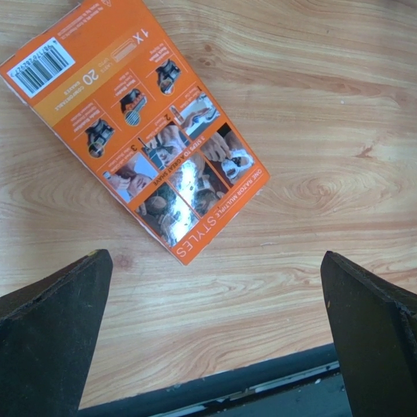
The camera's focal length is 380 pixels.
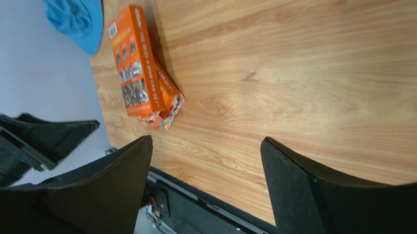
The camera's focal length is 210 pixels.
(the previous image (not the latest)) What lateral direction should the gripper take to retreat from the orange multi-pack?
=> right
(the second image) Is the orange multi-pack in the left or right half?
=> left
